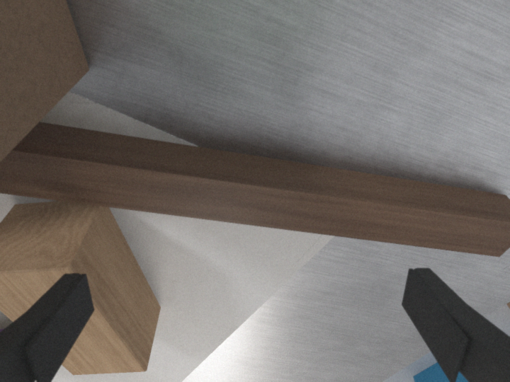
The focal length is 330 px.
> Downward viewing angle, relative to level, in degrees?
49°
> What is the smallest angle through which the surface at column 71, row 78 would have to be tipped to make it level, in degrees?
90°
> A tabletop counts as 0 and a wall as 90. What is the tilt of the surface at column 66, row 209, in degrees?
90°
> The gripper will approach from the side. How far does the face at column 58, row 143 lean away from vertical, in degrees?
0°
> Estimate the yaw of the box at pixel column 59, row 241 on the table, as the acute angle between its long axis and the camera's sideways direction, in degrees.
85°
